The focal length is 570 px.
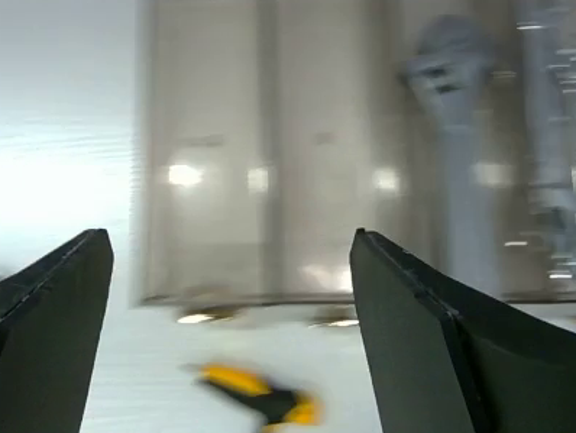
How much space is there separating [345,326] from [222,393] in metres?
0.09

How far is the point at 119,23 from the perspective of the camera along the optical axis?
40.6cm

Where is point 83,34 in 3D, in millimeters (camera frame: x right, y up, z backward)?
(-153, 136, -404)

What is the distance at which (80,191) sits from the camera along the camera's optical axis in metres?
0.39

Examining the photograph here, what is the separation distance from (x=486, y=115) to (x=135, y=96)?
0.821ft

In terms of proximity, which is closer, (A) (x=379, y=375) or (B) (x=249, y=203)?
(A) (x=379, y=375)

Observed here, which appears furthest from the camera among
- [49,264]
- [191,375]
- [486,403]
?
[191,375]

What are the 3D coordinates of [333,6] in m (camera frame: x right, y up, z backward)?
(0.034, 0.155, -0.415)

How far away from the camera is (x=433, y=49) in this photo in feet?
1.36

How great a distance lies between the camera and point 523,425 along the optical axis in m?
0.07

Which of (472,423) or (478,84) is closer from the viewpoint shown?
(472,423)

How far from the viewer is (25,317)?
0.292 ft

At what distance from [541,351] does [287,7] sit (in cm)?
38.1

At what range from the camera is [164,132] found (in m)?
0.40

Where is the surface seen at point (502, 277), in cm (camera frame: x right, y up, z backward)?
(14.1, -3.9, -39.9)

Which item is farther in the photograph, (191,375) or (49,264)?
(191,375)

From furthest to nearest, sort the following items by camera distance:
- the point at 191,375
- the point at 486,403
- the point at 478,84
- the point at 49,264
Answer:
the point at 478,84 → the point at 191,375 → the point at 49,264 → the point at 486,403

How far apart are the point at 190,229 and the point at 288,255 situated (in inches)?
2.75

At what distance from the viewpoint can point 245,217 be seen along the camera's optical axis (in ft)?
1.30

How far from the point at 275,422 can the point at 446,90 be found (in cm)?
25.5

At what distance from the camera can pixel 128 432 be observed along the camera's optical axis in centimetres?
37.8

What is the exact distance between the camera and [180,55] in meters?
0.41

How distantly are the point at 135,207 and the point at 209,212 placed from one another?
0.05 metres
